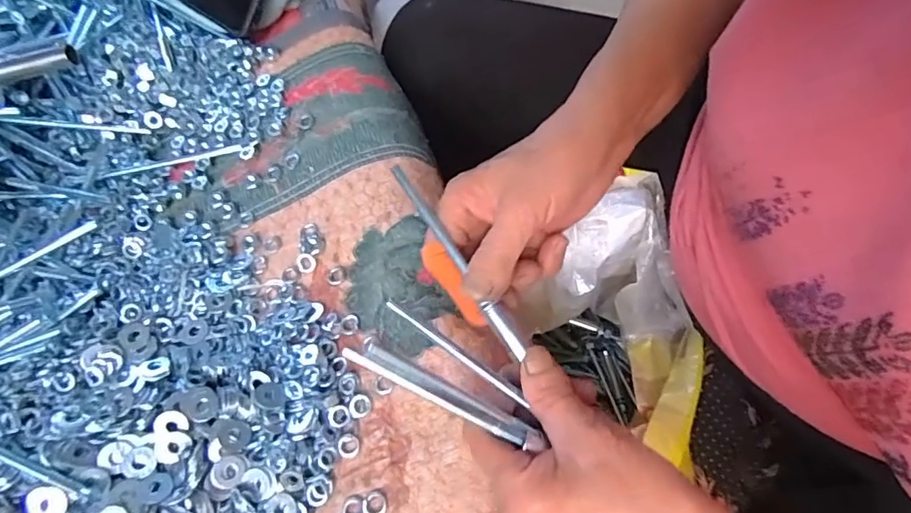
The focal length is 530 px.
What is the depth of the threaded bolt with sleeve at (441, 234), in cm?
29.3
